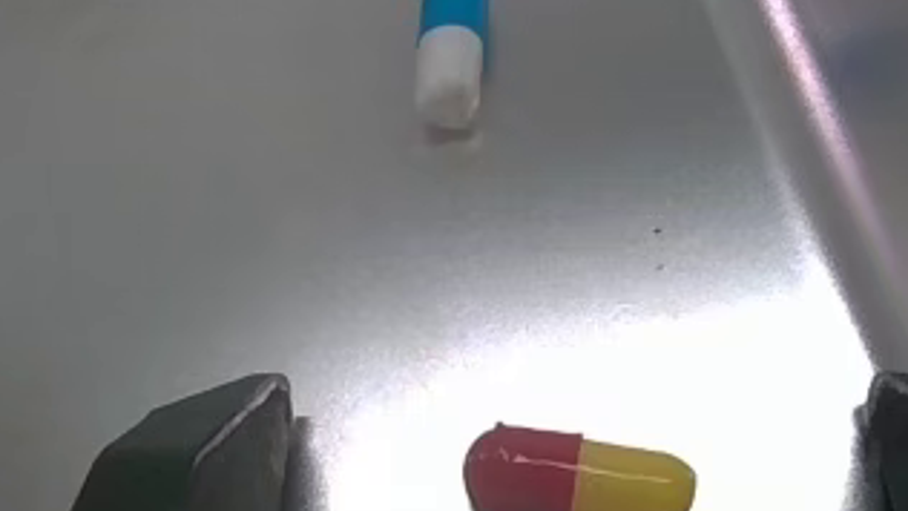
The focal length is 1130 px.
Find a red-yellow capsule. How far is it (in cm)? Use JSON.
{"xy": [535, 480], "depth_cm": 10.1}
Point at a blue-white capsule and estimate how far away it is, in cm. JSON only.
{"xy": [455, 7], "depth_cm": 11.9}
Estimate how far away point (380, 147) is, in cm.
12.0
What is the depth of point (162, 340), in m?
0.112
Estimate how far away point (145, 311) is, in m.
0.113
